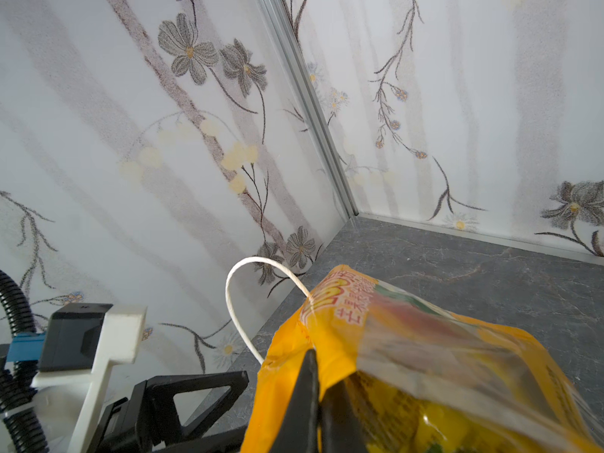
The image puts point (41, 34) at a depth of 35.9 centimetres.
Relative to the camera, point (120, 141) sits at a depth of 43.3 centimetres.
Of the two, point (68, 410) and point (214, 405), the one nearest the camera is point (68, 410).
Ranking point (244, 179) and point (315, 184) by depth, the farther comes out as point (315, 184).
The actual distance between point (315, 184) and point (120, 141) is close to 43.9 centimetres.
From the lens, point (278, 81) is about 58.7 centimetres away.
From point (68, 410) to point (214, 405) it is 11.6 centimetres.
